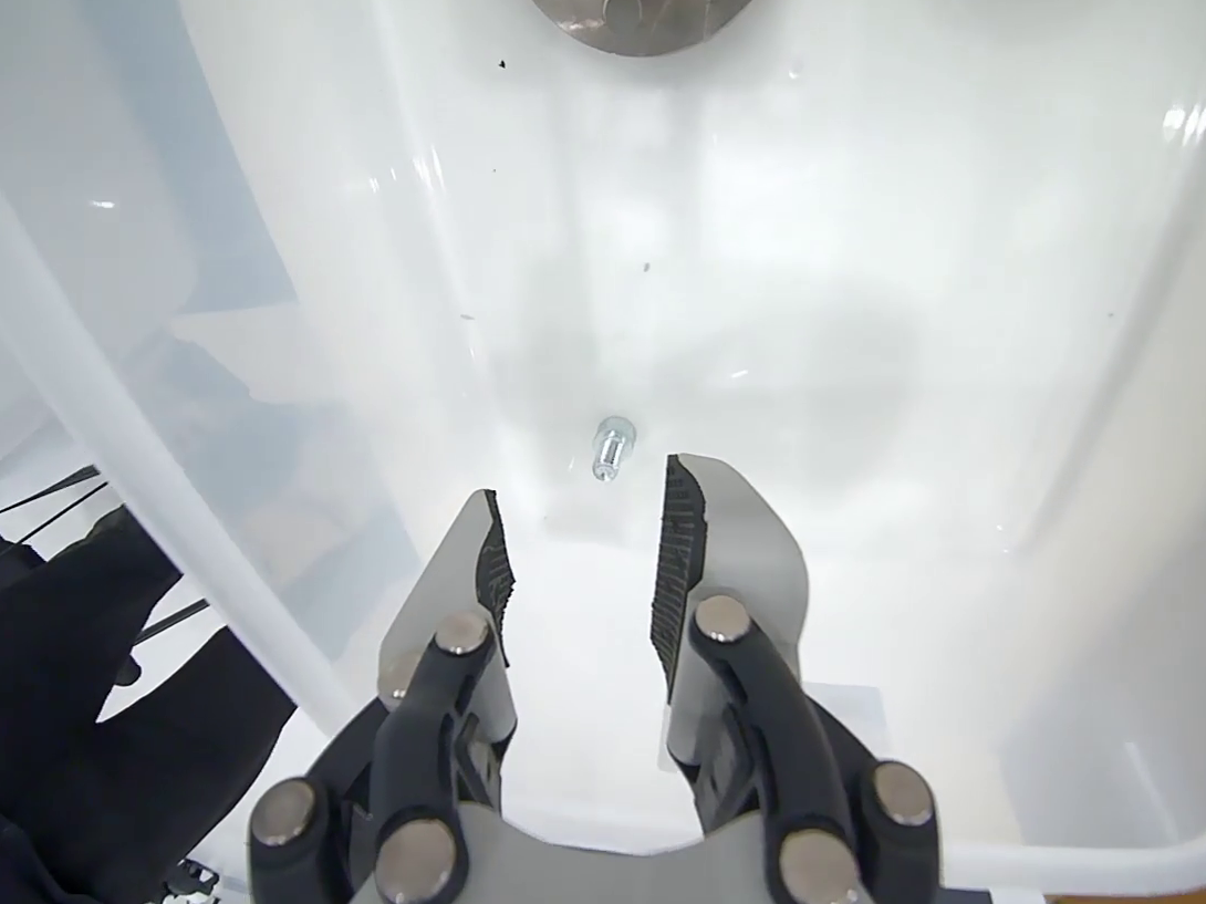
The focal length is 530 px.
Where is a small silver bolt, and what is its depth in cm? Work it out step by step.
Pixel: (612, 450)
Opposite edges: (601, 480), (622, 417)
Apparent size = √((622 - 601)² + (480 - 417)²) = 66 px
Real size ≈ 2.1 cm
Depth = focal length × real size / apparent size = 530 × 2.1 / 66 = 16.9 cm
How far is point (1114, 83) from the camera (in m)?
0.09
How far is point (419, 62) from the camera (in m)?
0.11
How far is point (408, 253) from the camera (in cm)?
14.0
